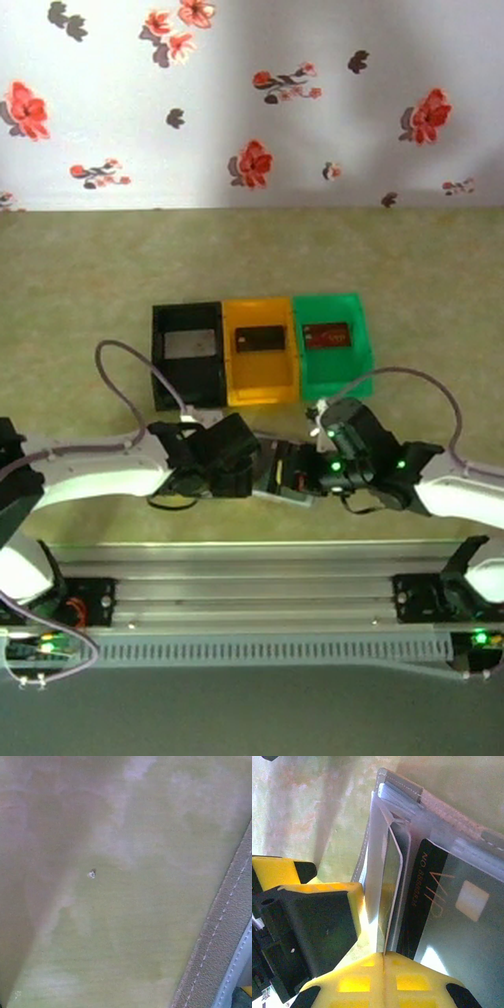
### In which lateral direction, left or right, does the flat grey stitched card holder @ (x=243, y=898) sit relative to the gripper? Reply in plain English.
The flat grey stitched card holder @ (x=243, y=898) lies to the gripper's right.

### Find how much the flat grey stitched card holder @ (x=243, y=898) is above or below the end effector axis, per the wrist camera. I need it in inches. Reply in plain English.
Measured in the wrist cam image, the flat grey stitched card holder @ (x=243, y=898)'s vertical distance from the end effector's aim line is 1.1 in up.

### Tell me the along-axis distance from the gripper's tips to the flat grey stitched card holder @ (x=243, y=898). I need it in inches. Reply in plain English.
Looking down the gripper's axis, the fingertips are behind the flat grey stitched card holder @ (x=243, y=898) by 0.5 in.

